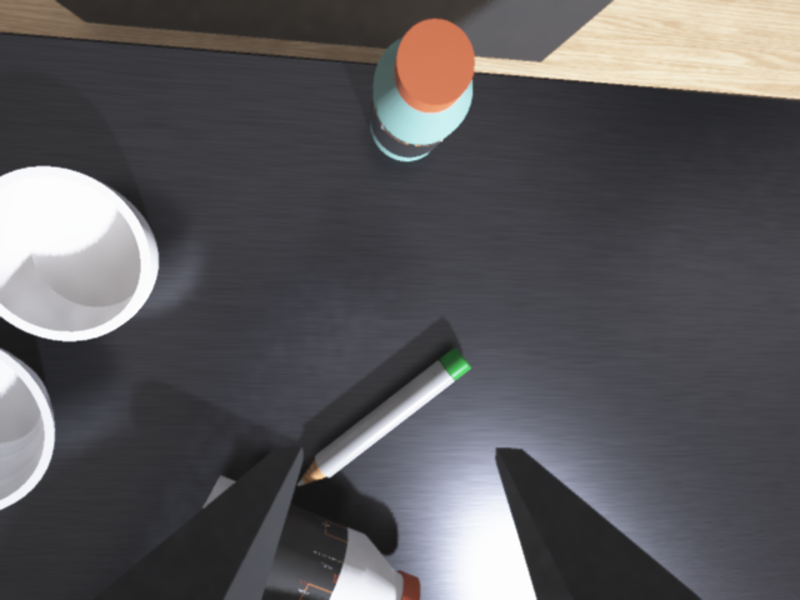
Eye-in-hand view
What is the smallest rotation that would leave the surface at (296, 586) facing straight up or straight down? Approximately 10°.
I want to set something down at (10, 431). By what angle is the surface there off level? Approximately 0°.
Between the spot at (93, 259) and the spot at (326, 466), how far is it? Approximately 0.19 metres.
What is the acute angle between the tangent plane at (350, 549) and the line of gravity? Approximately 15°.
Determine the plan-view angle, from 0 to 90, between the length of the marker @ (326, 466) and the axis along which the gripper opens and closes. Approximately 38°.
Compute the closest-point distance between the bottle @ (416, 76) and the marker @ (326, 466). Approximately 0.13 metres.
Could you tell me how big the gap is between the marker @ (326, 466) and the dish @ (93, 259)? Approximately 0.15 metres.
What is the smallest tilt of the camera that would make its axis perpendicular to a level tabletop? Approximately 13°.
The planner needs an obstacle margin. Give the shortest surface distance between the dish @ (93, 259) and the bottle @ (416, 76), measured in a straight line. Approximately 0.14 metres.
